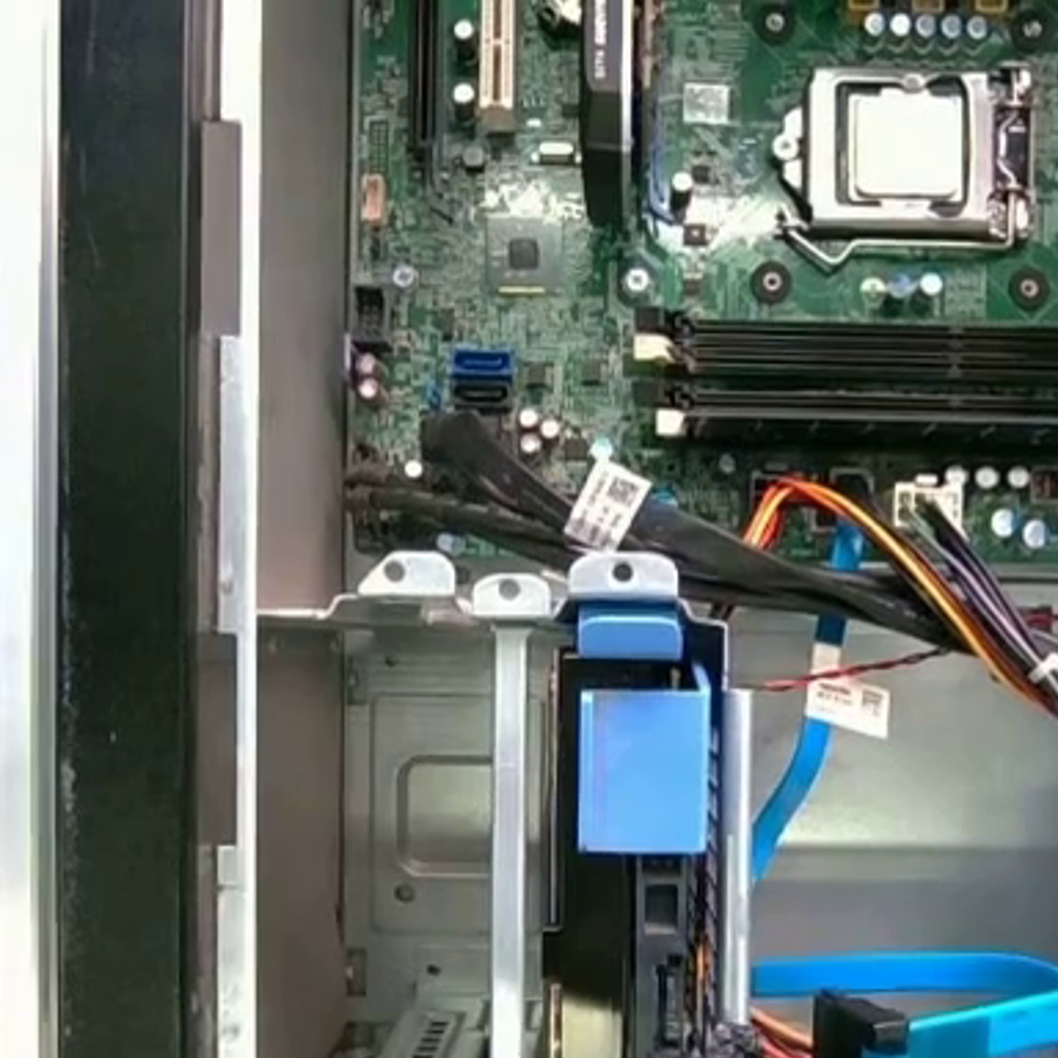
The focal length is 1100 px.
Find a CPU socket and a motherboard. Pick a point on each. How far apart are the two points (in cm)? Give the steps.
CPU socket: at (896, 155), depth ≈ 30.7 cm
Motherboard: at (720, 243), depth ≈ 31.1 cm
Gap across the image ≈ 5.5 cm
Depth gap = 31.1 − 30.7 = 0.4 cm
Straight-line distance = √(gap across the image² + depth gap²) = √(5.5² + 0.4²) = 5.5 cm
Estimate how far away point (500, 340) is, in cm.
31.0
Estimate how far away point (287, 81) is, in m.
0.254
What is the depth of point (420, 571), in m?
0.172
